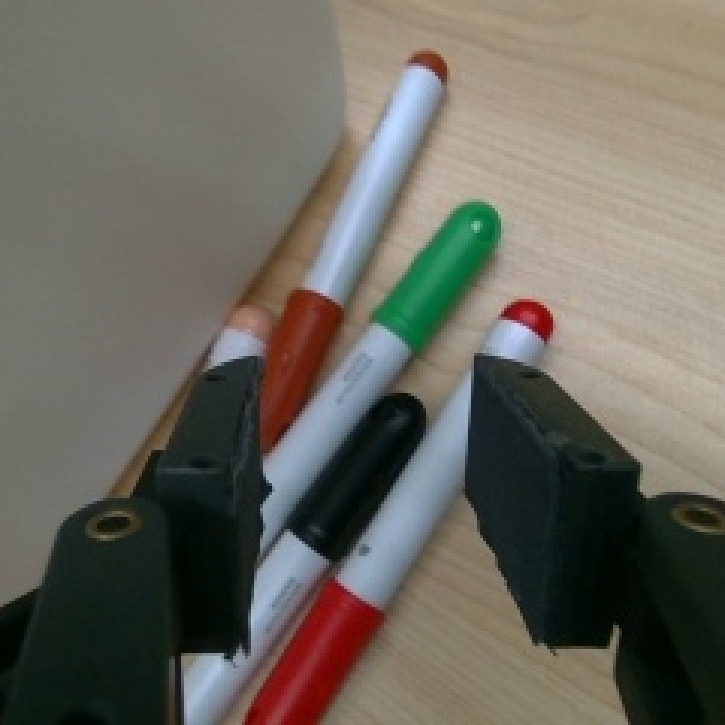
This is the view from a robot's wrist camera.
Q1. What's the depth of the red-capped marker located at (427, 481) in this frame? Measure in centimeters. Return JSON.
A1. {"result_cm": 16.5}

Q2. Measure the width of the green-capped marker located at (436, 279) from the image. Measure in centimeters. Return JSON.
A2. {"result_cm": 1.7}

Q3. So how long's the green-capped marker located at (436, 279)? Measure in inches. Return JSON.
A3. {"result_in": 1.8}

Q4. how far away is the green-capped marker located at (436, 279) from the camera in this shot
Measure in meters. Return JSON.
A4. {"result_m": 0.180}

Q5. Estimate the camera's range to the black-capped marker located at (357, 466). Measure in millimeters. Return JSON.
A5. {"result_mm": 168}

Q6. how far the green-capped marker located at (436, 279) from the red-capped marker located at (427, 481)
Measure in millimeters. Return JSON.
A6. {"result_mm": 55}

